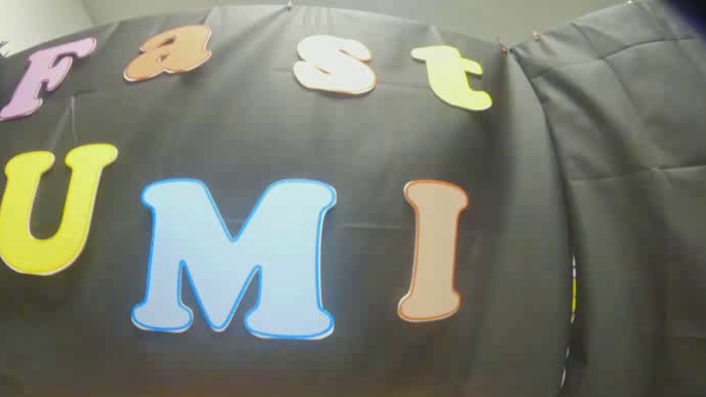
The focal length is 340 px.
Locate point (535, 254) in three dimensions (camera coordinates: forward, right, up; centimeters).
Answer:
(69.4, 44.0, -12.4)

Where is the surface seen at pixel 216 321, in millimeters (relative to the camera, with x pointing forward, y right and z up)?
(509, -243, -243)

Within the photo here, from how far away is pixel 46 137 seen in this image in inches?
22.33

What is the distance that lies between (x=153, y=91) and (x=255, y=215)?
1.695ft

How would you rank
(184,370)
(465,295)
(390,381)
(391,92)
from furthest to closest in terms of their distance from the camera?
(391,92)
(465,295)
(390,381)
(184,370)

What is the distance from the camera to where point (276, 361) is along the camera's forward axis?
20.52 inches

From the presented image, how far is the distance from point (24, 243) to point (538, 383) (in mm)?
1249

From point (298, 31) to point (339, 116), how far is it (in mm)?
421

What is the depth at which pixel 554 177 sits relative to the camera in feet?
2.471

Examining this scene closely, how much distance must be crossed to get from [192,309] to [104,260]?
234mm

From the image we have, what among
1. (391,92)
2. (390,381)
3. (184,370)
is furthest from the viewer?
(391,92)

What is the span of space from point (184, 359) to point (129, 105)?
71.8cm

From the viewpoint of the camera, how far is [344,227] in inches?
25.49

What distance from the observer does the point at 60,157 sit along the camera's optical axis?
57.9 cm

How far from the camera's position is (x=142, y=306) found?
485 mm

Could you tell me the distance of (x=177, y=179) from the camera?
62.4cm

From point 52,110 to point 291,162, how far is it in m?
0.711

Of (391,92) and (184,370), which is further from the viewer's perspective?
(391,92)

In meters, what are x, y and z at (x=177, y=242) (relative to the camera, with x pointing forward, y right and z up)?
(0.541, -0.323, -0.081)

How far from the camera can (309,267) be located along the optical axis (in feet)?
1.923

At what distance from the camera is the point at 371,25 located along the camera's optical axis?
971mm

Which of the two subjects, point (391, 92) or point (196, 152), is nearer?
point (196, 152)

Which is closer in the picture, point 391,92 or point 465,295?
point 465,295
